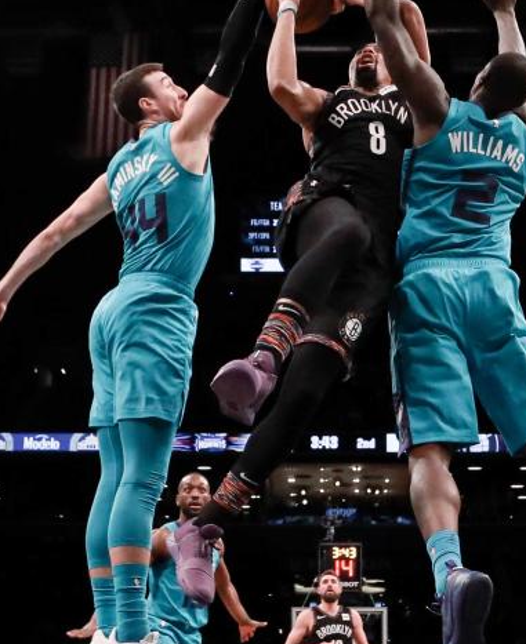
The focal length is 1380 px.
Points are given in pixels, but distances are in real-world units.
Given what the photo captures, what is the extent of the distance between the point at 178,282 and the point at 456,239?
1175 millimetres

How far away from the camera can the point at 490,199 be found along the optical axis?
15.8 feet

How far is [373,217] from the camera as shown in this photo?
4.91 m

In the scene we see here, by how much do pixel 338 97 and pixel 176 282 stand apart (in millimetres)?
960

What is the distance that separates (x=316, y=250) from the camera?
15.0ft

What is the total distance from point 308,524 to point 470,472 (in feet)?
11.1

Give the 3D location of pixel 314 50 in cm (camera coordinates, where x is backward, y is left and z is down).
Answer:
(-1643, -61, -328)

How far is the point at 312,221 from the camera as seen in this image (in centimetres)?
483

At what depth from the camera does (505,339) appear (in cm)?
464

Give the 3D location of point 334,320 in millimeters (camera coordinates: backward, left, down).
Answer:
(-4559, -237, -5)

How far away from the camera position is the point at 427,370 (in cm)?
461

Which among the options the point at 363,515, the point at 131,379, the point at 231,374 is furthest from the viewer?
the point at 363,515

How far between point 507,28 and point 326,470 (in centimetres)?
2248

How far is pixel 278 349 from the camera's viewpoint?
437 cm

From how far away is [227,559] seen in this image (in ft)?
90.0

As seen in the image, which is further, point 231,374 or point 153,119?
point 153,119

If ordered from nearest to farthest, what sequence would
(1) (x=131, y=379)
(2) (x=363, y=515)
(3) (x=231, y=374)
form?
(3) (x=231, y=374), (1) (x=131, y=379), (2) (x=363, y=515)

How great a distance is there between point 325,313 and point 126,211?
129cm

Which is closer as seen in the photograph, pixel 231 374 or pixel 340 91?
pixel 231 374

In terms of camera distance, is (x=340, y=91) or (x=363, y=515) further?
(x=363, y=515)

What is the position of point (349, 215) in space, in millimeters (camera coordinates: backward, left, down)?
(-4736, -300, -366)

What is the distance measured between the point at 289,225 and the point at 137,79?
1.15 meters

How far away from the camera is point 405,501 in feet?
93.0
